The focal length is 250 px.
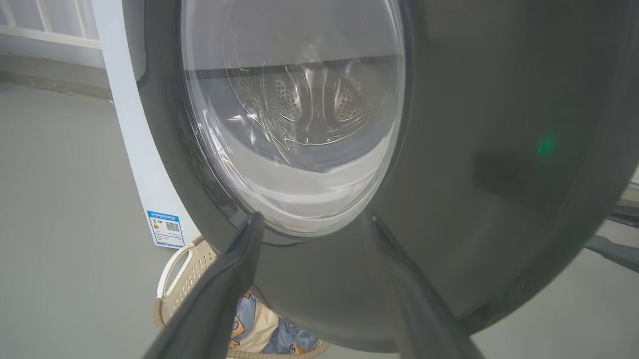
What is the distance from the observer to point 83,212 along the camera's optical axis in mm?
600

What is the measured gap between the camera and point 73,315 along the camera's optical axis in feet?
1.372

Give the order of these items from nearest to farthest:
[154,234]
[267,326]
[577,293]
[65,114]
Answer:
[267,326] → [154,234] → [577,293] → [65,114]

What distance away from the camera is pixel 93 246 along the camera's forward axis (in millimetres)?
535

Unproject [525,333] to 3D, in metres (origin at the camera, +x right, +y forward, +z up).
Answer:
(0.500, 0.571, -0.384)

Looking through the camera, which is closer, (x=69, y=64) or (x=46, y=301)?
(x=46, y=301)

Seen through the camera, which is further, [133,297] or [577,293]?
[577,293]

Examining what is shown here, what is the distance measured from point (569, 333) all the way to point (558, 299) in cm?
11.1

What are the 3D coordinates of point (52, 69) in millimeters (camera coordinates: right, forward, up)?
(-1243, 1069, 498)

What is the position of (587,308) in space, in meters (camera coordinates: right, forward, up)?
(0.774, 0.662, -0.383)

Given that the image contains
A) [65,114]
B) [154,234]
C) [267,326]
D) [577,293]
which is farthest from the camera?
[65,114]

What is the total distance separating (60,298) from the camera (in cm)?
43.4

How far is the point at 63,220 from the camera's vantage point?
22.33 inches

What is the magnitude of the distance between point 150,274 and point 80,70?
118.7cm

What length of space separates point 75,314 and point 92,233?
0.202 metres

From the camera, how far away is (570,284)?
732 mm

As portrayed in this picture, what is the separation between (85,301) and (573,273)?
4.331 ft

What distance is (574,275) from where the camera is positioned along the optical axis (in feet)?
2.504

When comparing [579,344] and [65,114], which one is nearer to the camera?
[579,344]

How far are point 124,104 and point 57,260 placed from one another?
402 mm

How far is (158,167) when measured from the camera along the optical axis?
1.419ft

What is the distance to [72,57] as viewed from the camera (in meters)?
1.092

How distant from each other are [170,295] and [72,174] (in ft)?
2.024
